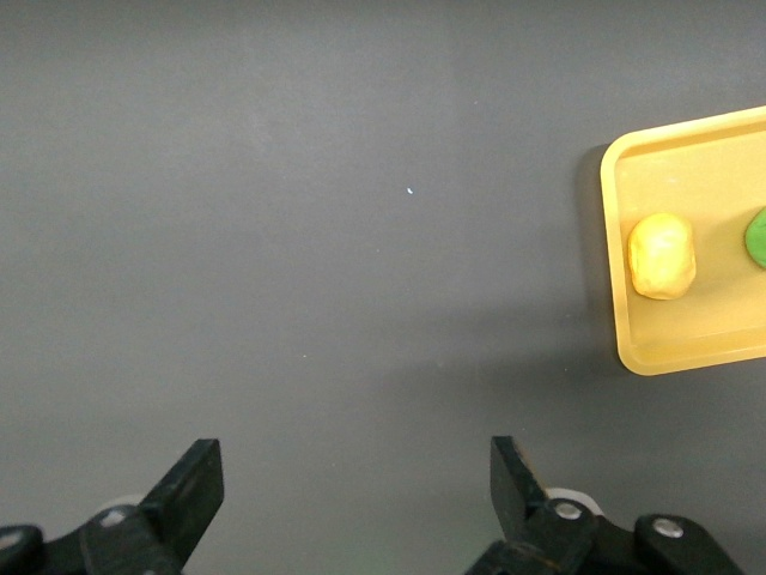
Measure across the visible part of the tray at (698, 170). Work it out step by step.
True size ≈ 26.5 cm
Opposite edges: (681, 124), (704, 365)
Apparent size = √((704 - 681)² + (365 - 124)²) = 242 px
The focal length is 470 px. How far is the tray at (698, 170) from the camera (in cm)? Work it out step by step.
Depth = focal length · true size / apparent size = 470 · 26.5 / 242 = 51.5 cm
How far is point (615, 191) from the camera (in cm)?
48.1
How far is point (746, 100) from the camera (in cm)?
48.3
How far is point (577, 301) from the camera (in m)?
0.53
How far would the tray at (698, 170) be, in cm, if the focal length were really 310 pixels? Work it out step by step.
Depth = focal length · true size / apparent size = 310 · 26.5 / 242 = 33.9 cm
